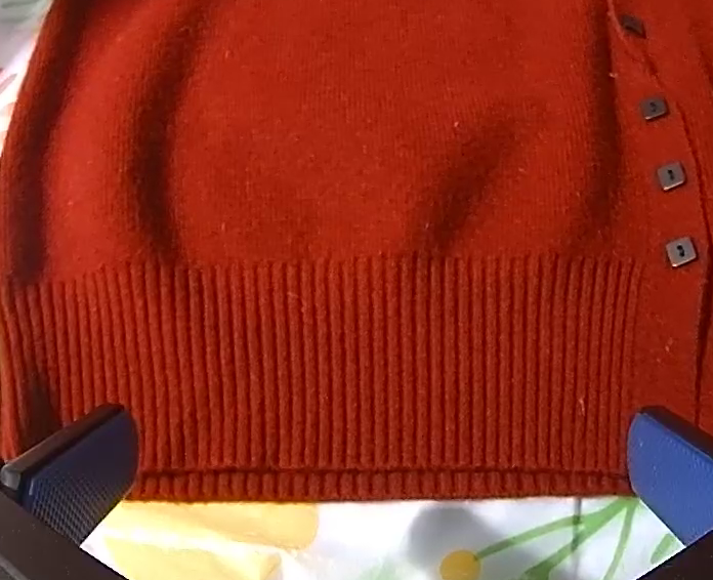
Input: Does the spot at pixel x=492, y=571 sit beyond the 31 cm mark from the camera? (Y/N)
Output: N.
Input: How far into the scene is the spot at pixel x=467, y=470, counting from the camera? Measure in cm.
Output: 20.0 cm.
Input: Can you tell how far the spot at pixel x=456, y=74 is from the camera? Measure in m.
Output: 0.251 m.
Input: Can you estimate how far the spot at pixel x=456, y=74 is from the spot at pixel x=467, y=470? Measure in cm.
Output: 13.1 cm.
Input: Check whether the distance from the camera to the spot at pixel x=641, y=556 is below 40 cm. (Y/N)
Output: Y.
